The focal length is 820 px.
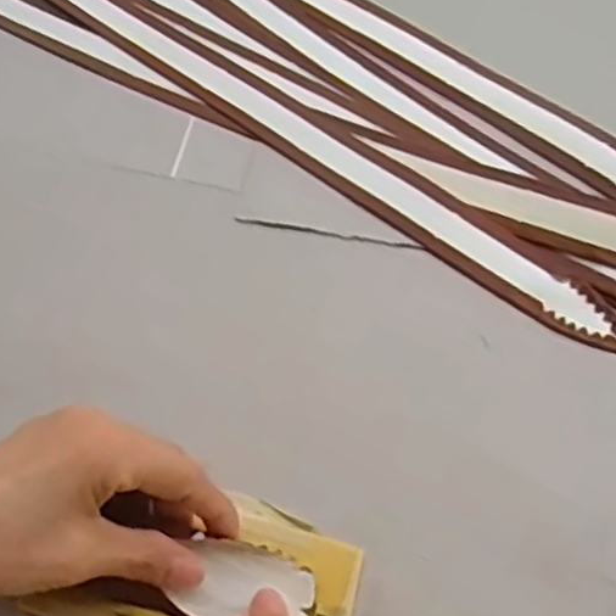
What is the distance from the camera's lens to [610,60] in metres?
0.55

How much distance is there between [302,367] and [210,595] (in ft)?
0.40

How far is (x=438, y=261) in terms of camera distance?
1.491 feet

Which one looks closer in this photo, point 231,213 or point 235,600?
point 235,600

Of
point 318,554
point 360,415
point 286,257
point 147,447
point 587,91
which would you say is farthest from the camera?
point 587,91

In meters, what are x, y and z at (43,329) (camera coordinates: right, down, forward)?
(-0.147, 0.012, 0.445)

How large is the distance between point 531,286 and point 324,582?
0.628 ft

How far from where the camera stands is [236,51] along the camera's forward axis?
1.781 ft

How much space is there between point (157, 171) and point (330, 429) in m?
0.19

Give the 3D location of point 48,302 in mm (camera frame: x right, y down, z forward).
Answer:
(-147, -3, 452)

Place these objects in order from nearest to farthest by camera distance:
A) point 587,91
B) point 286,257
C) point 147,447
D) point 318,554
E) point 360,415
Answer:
point 147,447
point 318,554
point 360,415
point 286,257
point 587,91

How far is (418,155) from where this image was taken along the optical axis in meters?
0.49

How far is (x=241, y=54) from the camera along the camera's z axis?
54.1 centimetres

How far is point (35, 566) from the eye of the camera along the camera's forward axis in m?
0.30

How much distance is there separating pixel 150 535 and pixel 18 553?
57mm

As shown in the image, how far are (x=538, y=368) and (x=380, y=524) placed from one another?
0.12m

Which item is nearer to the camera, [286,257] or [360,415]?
[360,415]

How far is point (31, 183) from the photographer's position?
483mm

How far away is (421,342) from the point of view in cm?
42.7

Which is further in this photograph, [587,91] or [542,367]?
[587,91]

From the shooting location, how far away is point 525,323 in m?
0.44

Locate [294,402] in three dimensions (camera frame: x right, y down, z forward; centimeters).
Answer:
(-0.7, 4.7, 41.4)

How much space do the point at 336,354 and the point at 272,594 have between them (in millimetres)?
126
